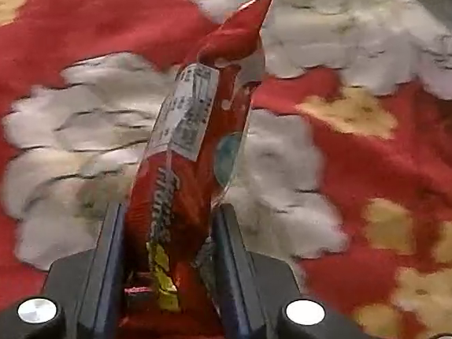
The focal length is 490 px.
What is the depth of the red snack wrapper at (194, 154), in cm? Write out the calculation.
Actual span ≈ 2.3 cm
Edges: (147, 146), (235, 161)
Apparent span = √((235 - 147)² + (161 - 146)²) = 89 px
Distance = focal length × actual span / apparent span = 490 × 2.3 / 89 = 12.7 cm
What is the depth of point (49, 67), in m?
0.17
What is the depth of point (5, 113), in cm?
15.5
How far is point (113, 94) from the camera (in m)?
0.17
